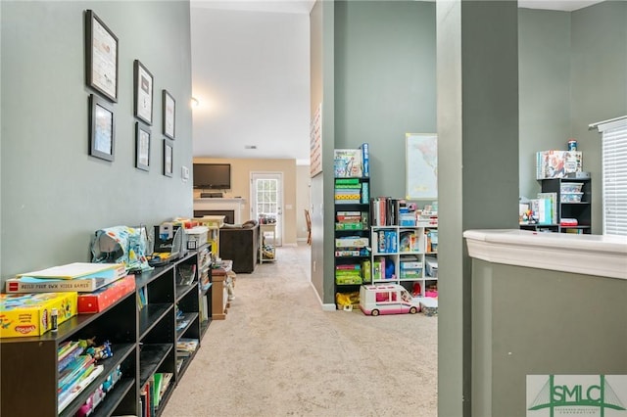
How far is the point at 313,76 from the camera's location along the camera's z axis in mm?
4047

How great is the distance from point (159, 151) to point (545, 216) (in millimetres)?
4339

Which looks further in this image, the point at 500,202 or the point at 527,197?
the point at 527,197

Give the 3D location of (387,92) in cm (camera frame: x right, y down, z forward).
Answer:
(90, -142, 376)

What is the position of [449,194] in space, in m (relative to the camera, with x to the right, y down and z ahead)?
(0.51, -0.05, 1.15)

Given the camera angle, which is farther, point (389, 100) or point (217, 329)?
point (389, 100)

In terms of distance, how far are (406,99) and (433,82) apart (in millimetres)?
398

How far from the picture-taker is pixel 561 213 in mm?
4062

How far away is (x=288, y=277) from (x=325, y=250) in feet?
5.51

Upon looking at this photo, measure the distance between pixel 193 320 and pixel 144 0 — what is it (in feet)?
7.46

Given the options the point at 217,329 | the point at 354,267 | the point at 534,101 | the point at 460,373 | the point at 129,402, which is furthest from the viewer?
the point at 534,101

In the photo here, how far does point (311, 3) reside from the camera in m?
3.68

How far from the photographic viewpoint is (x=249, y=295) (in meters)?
3.83

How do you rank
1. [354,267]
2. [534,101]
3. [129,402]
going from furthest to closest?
[534,101], [354,267], [129,402]

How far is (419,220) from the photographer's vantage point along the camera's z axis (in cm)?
356

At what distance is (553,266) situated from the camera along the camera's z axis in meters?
0.84

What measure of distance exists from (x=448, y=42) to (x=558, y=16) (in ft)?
15.2

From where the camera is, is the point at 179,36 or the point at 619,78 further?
the point at 619,78

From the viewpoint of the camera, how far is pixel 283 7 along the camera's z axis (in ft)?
12.1

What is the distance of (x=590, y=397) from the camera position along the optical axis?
802 mm

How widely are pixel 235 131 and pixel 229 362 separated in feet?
19.6

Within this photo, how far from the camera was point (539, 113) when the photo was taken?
4164 mm

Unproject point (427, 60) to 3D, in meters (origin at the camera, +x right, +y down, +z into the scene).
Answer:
(1.42, -1.85, 3.82)
